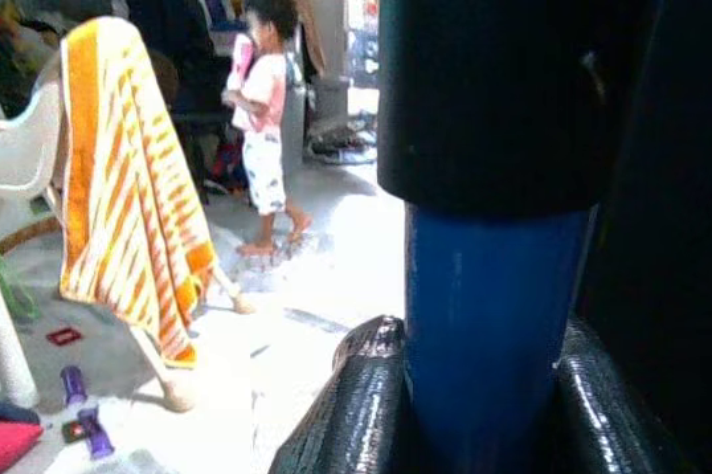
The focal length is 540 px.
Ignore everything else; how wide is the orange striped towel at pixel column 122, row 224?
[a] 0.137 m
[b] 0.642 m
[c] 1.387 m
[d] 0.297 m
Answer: d
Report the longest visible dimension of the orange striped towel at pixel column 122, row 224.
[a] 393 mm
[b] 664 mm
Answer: b
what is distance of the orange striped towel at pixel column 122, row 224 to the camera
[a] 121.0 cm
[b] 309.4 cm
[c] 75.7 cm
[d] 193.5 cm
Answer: a
